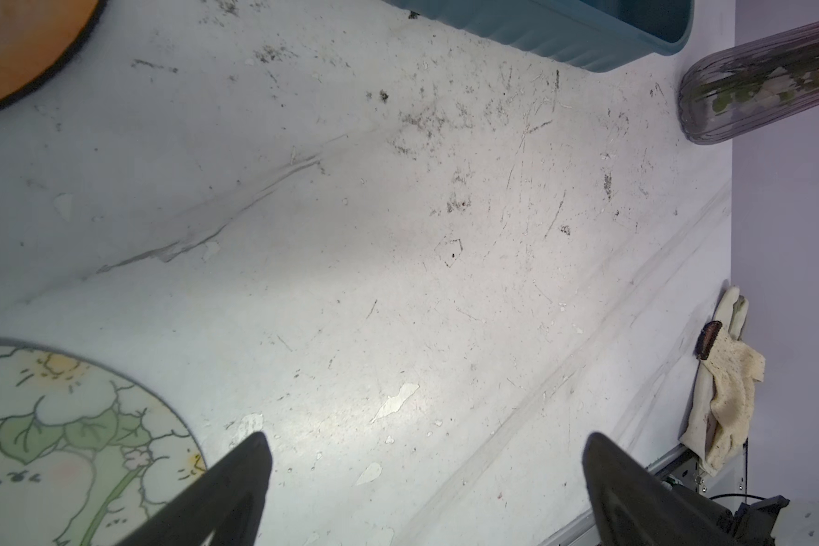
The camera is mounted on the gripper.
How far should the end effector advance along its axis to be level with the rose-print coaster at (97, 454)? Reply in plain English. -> It's 3.0 centimeters.
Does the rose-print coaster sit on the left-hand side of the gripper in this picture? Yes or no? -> yes
